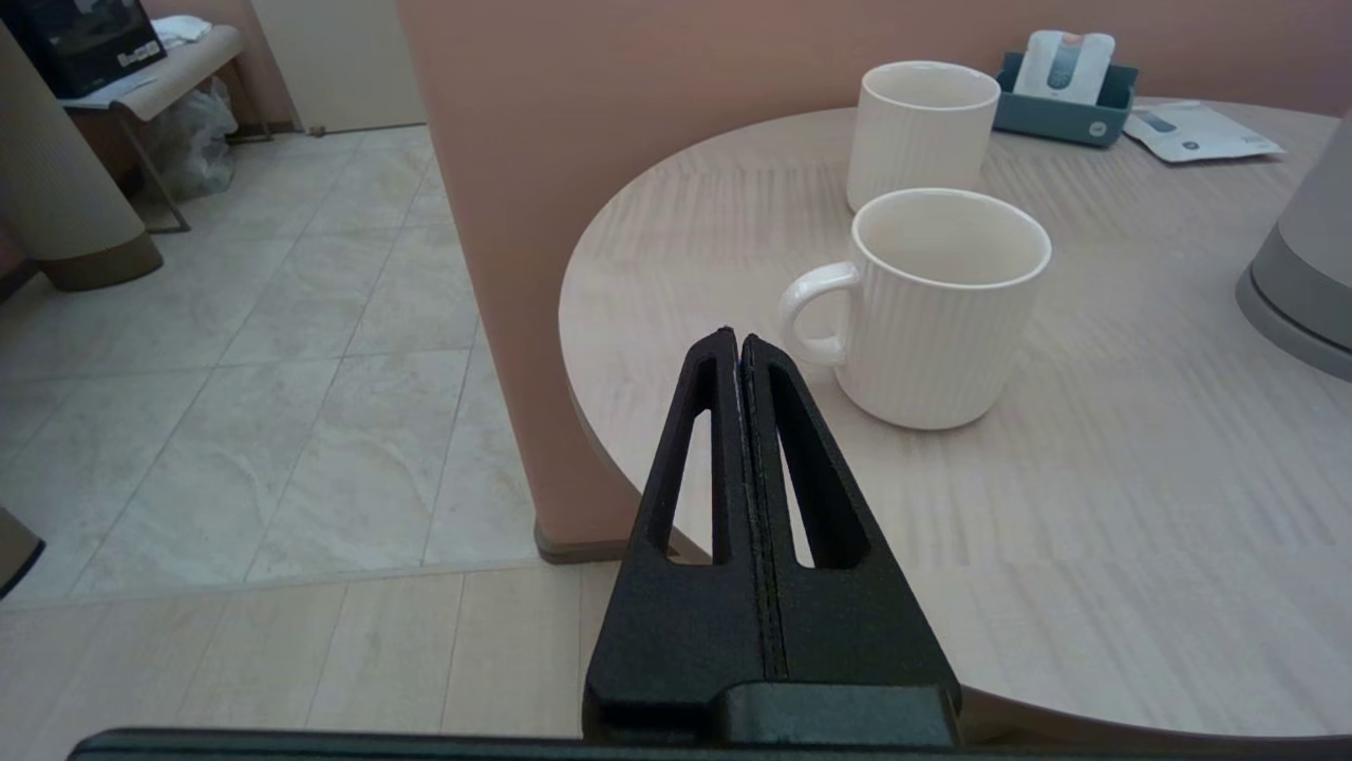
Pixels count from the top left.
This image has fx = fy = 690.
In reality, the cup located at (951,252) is 9 centimetres wide.
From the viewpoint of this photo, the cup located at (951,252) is 36 centimetres away.
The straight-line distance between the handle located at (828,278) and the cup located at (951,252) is 8 centimetres.
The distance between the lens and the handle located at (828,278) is 32 centimetres.
